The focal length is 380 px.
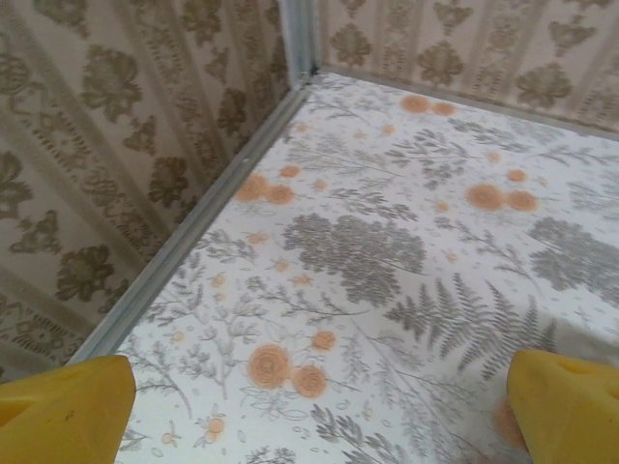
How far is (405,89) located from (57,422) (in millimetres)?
581

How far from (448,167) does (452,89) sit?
0.177 meters

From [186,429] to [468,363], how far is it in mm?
255

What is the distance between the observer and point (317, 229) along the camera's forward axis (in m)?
0.429

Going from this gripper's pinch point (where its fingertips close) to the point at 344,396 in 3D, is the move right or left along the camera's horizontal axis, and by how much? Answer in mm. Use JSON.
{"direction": "right", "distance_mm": 26}

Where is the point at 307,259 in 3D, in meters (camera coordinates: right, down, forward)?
(-0.006, 0.029, 0.408)

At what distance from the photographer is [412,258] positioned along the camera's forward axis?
40.0 centimetres

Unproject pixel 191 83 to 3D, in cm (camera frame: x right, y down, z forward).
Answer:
(-14.2, -17.5, 44.1)

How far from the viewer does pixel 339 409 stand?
1.062 ft

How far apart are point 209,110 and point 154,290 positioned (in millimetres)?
237

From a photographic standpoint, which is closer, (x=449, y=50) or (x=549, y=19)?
(x=549, y=19)

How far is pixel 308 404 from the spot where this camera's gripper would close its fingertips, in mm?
261

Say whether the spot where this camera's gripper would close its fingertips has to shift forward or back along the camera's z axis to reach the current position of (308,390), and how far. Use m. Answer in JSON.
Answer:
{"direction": "forward", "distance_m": 0.240}

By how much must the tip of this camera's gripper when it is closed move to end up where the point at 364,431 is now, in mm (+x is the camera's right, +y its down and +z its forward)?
(41, 132, 219)

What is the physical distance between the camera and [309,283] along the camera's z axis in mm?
392

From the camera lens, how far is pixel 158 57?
384 millimetres

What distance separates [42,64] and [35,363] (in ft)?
0.944

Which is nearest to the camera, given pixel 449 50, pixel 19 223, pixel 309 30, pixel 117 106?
pixel 19 223

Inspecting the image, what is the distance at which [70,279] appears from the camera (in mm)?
382

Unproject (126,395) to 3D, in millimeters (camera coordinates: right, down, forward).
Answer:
(-46, 40, 91)

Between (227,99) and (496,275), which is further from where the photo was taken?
(227,99)

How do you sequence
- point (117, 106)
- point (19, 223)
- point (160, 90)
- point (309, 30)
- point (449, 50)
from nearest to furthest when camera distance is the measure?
point (19, 223) → point (117, 106) → point (160, 90) → point (449, 50) → point (309, 30)

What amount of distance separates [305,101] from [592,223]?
0.397 metres

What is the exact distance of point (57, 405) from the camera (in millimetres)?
69

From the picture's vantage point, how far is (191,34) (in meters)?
0.413

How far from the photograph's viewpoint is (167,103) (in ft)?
1.371

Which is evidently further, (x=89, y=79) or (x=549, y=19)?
(x=549, y=19)
